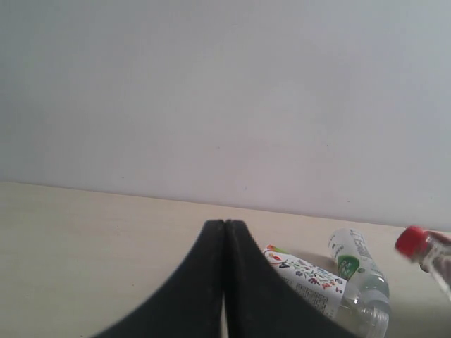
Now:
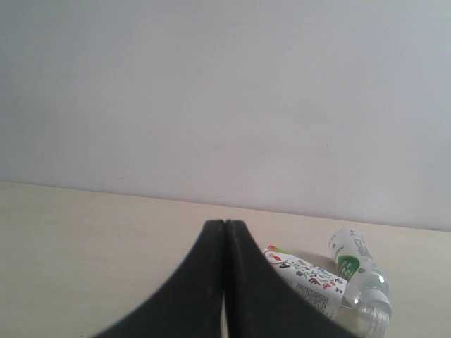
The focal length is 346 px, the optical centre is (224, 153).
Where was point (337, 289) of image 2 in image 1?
[337, 289]
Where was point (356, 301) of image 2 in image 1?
[355, 301]
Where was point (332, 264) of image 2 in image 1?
[332, 264]
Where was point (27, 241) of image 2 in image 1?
[28, 241]
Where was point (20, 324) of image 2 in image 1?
[21, 324]
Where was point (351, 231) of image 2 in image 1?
[351, 231]
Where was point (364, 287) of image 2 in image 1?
[364, 287]
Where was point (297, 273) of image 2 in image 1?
[297, 273]
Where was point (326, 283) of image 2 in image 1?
[326, 283]
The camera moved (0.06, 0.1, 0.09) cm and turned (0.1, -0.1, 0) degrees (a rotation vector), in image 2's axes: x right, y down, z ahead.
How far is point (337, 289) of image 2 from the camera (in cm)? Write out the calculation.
In image 1: (337, 289)
Lens distortion: small
Without the rotation = (337, 289) rotated by (-0.1, 0.1, 0) degrees = (338, 290)
Shift in x = 338 - 337 = 1 px, too small to triangulate
Estimated depth ≈ 42.7 cm
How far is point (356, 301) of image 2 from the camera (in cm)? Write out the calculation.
In image 1: (355, 301)
Lens distortion: small
Without the rotation = (355, 301) rotated by (-0.1, 0.1, 0) degrees = (356, 302)
Shift in y = 302 - 301 = 1 px, too small to triangulate
Estimated depth ≈ 41.5 cm
